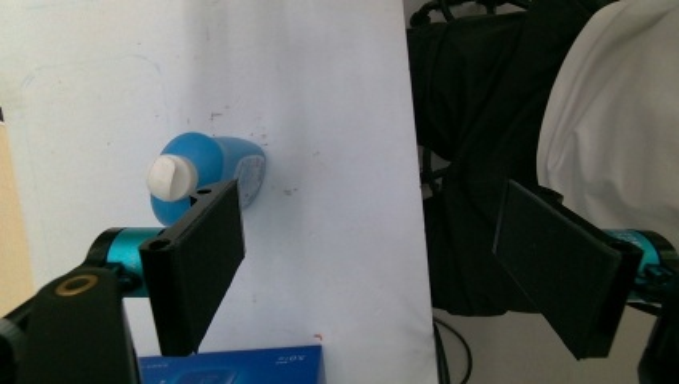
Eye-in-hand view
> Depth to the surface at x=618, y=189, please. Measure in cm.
35.6
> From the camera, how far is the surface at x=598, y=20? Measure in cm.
38.4
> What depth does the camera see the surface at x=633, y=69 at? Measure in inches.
13.7
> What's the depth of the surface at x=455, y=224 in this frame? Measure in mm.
471
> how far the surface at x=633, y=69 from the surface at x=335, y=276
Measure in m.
0.390
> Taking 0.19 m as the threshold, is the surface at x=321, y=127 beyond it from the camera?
Yep
